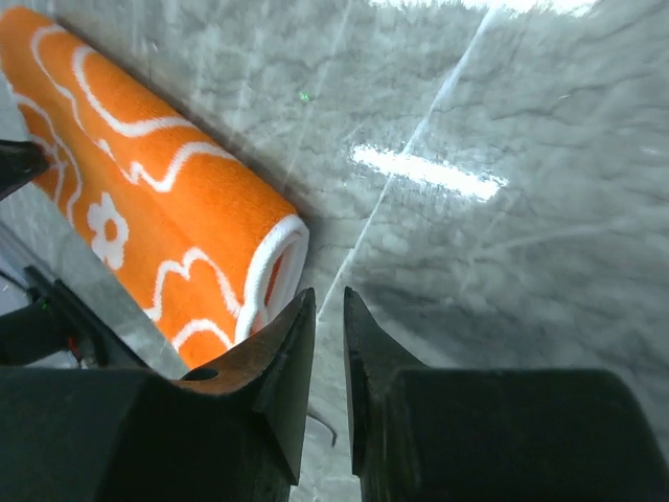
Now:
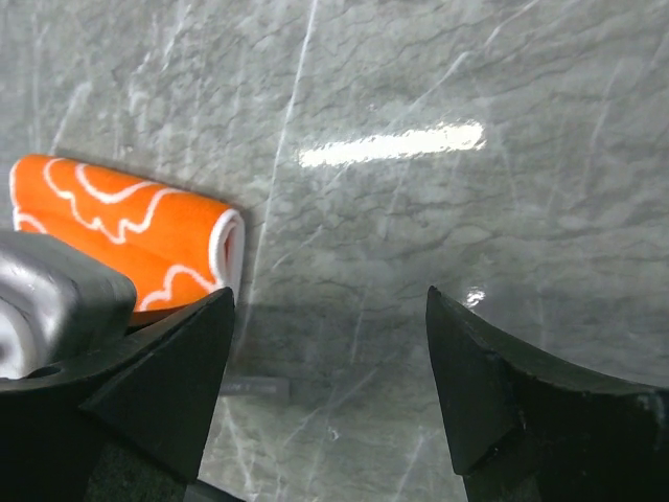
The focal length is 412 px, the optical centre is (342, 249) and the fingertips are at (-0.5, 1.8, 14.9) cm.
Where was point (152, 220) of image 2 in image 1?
[173, 185]
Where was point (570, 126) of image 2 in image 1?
out of view
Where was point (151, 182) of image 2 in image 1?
[179, 120]
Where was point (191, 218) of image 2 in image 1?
[228, 211]
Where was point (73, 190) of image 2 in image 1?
[72, 91]
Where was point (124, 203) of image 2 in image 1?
[137, 143]
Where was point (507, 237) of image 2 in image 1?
out of view
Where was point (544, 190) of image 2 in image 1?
out of view
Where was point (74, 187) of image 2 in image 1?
[73, 87]
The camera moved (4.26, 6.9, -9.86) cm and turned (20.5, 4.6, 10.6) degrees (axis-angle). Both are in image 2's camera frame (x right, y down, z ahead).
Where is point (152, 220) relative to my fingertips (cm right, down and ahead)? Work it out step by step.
Match in image 1: (173, 185)
Lens distortion: small
Without the rotation = (173, 185) rotated by (-20.5, -4.6, -10.6) degrees = (133, 372)
Disparity in y = 372 − 220 = 152 px
Pixels from centre = 372 − 249 = 123 px
Depth = (focal length × move down − pixels from centre × move ahead) ÷ disparity = (412 × 6.9 − 123 × (-9.86)) ÷ 152 = (2842.8 − (-1212.78)) ÷ 152 = 4055.58 ÷ 152 = 26.7 cm
Right of the camera = (x − centre x) × depth ÷ focal length = (152 − 342) × 26.7 ÷ 412 = -12.3 cm
Down from the camera = (y − centre y) × depth ÷ focal length = (220 − 249) × 26.7 ÷ 412 = -1.9 cm
From the fingertips = (right, down, depth) − fingertips = (-12.3, -1.9, 26.7) − (-0.5, 1.8, 14.9) = (-11.8, -3.7, 11.8) cm
Between the fingers? no
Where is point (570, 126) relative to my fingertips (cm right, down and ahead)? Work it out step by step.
Match in image 1: out of view, so can't triangulate
Depth ≈ 15.4 cm
Right of the camera = (x − centre x) × depth ÷ focal length = (570 − 342) × 15.4 ÷ 412 = 8.5 cm
Down from the camera = (y − centre y) × depth ÷ focal length = (126 − 249) × 15.4 ÷ 412 = -4.6 cm
From the fingertips = (right, down, depth) − fingertips = (8.5, -4.6, 15.4) − (-0.5, 1.8, 14.9) = (9.0, -6.4, 0.5) cm
Between the fingers? no
